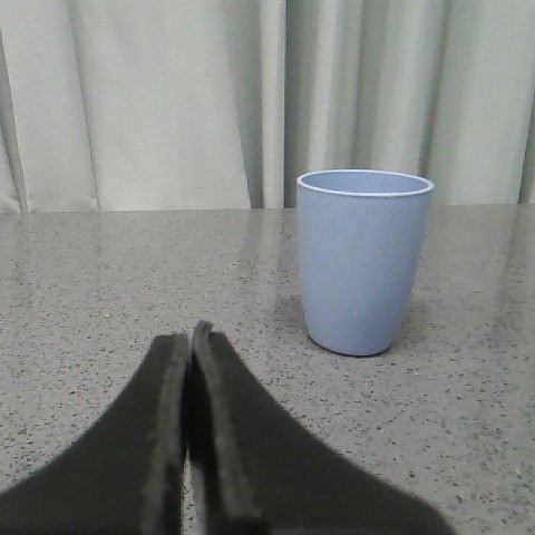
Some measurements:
<question>Estimate the distance between the camera and the blue cup at 361,260.</question>
<answer>310 millimeters</answer>
<question>Edge to edge, how wide is the blue cup at 361,260?</question>
<answer>69 millimeters</answer>
<question>How long is it, the blue cup at 361,260?</question>
<answer>121 millimeters</answer>
